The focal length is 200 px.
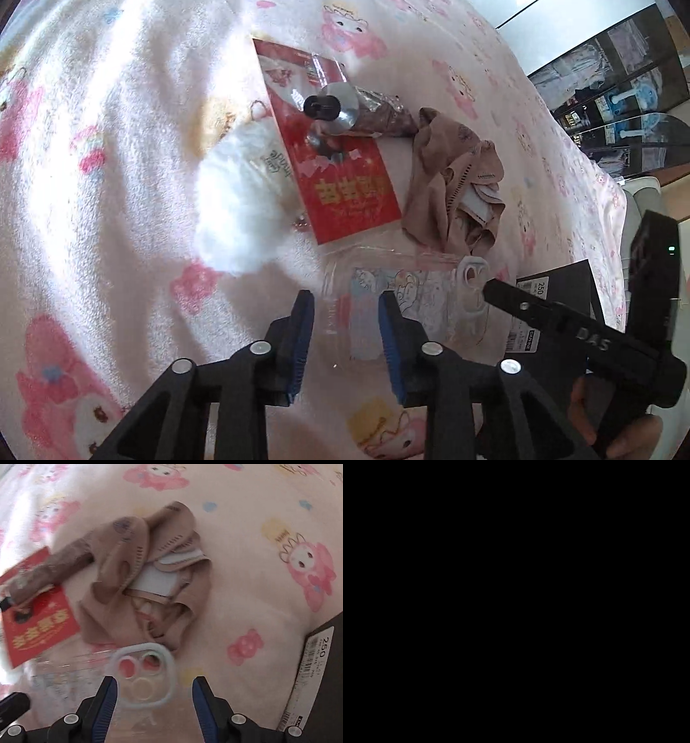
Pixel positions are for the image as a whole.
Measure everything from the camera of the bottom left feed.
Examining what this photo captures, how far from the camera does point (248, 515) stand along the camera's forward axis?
0.195m

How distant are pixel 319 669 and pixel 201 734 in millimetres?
107

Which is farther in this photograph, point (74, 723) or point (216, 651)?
point (216, 651)

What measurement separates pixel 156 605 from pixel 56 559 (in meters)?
0.123

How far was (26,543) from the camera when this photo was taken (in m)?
0.220

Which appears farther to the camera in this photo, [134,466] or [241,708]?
[134,466]

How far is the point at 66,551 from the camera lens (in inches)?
7.63

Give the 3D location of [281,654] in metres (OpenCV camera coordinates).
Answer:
(0.094, 0.039, 0.147)

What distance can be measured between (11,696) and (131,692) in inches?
4.42

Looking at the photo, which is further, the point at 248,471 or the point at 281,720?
the point at 248,471

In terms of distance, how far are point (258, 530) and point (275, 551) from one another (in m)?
0.029

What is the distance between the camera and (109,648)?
0.167m

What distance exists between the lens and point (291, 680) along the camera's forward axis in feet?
0.456

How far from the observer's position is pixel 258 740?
58 mm

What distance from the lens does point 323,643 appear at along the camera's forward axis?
0.404ft

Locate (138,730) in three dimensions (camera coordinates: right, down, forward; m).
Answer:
(-0.026, 0.103, 0.137)

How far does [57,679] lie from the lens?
6.31 inches
